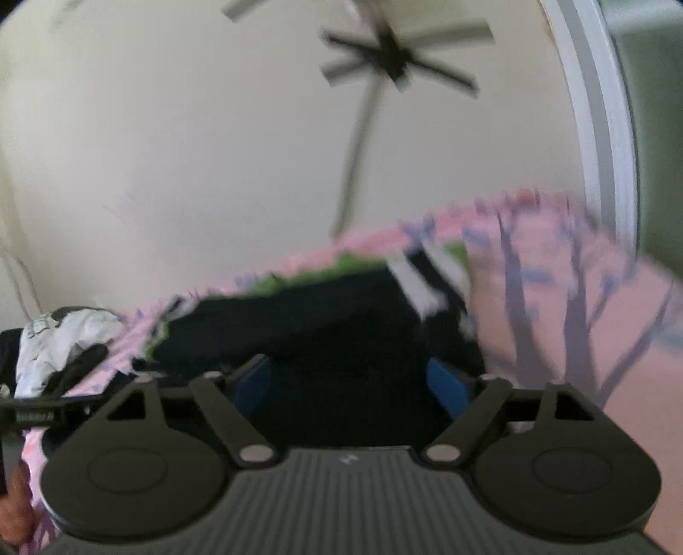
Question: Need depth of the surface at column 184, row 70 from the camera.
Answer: 334 millimetres.

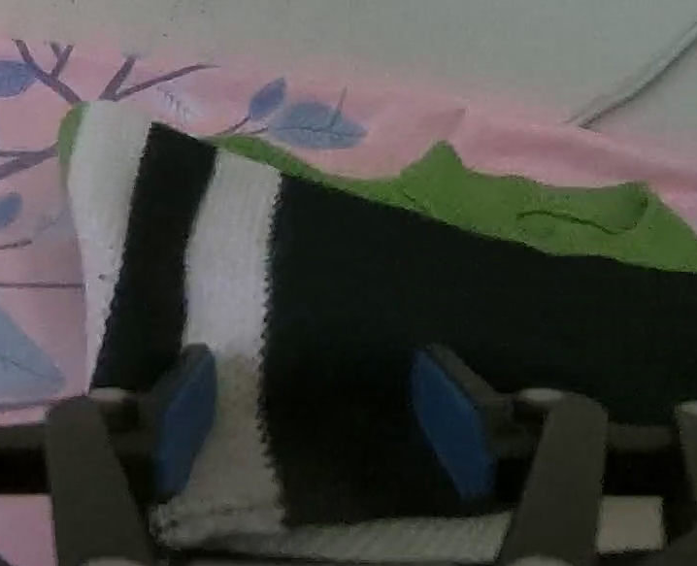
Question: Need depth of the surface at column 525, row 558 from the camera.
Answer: 66 millimetres.

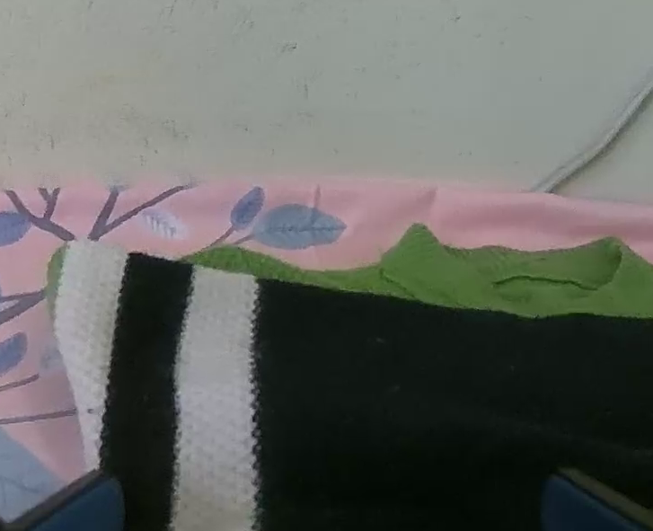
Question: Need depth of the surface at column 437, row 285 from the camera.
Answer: 274 millimetres.

